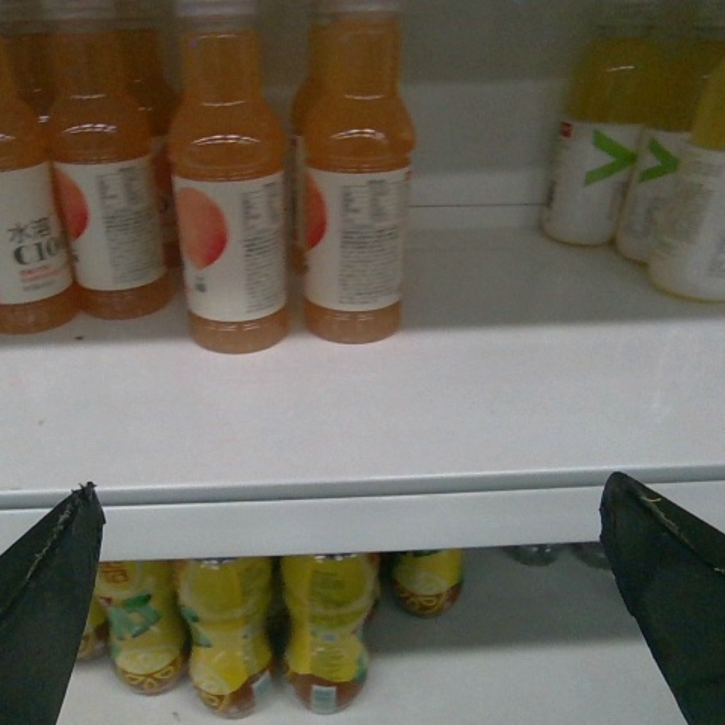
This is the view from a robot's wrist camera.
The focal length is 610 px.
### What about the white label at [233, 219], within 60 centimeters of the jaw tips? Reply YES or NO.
YES

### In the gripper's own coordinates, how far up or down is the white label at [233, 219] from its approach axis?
down: 2.3 centimeters

